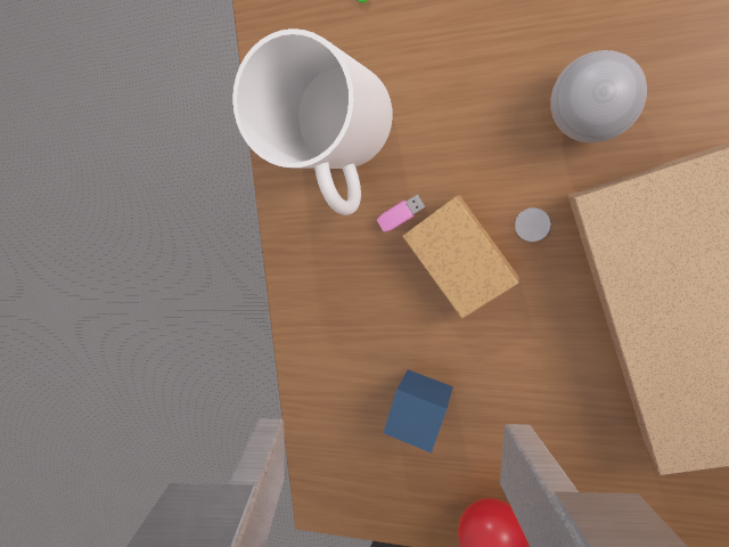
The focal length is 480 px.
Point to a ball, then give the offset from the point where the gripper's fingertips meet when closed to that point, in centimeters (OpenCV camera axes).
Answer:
(598,96), offset (13.3, -15.7, 15.6)

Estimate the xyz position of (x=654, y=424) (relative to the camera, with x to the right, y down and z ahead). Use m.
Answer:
(0.198, 0.103, 0.331)

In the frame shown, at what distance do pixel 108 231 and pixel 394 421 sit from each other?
1.440 m

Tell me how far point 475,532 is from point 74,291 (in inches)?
64.68

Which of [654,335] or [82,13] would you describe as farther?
[82,13]

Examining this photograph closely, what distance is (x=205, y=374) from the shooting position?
60.54 inches

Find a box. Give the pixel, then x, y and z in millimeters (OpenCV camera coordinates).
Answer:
(461, 256), at (73, -12, 364)

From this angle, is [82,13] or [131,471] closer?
[82,13]

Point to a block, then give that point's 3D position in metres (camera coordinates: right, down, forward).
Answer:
(418, 410), at (0.043, 0.109, 0.383)

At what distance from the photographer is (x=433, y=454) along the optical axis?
1.421 feet

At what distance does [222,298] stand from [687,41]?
1330 mm

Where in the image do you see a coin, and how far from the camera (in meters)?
(532, 225), 0.369 meters

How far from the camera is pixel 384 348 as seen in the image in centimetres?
42.6

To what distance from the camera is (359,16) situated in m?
0.377

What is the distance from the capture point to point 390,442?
44.3 cm

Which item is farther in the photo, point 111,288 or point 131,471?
point 131,471

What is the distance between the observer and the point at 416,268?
404 millimetres

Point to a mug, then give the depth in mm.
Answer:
[311, 109], 399 mm

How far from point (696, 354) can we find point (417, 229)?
0.667ft

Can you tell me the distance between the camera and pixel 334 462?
0.465 metres

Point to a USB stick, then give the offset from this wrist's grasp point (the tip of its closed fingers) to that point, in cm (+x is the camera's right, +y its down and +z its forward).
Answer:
[400,213], offset (2.1, -9.8, 25.3)

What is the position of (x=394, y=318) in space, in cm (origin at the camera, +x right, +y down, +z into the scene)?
(2.6, 3.9, 41.8)

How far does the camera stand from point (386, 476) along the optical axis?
45.2cm
